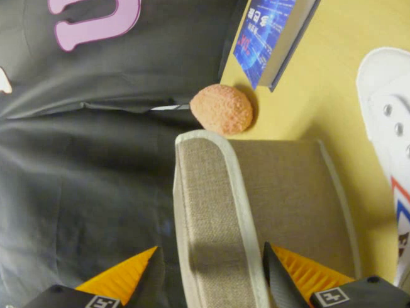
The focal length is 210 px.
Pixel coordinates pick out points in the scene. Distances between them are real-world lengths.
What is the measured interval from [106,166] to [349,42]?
30.47 inches

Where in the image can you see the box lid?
(221, 237)

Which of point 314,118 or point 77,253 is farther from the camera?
point 77,253

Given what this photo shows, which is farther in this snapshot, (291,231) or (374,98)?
(291,231)

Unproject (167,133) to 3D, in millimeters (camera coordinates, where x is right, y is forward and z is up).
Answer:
(-147, 787, 93)

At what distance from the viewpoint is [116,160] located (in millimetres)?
710

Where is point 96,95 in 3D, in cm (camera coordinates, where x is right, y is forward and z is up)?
(-45.6, 75.4, 28.7)

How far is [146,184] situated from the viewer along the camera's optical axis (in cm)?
67.4

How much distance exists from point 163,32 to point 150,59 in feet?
0.427

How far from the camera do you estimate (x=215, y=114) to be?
1.395ft

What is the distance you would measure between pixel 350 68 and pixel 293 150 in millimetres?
135

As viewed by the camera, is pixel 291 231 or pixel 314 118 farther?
pixel 314 118

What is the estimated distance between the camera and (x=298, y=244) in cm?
15.0

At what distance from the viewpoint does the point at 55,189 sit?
0.617 metres

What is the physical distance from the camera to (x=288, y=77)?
29.8 centimetres

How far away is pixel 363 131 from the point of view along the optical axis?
168mm

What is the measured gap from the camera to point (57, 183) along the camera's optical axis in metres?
0.630

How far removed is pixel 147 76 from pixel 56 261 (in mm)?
836
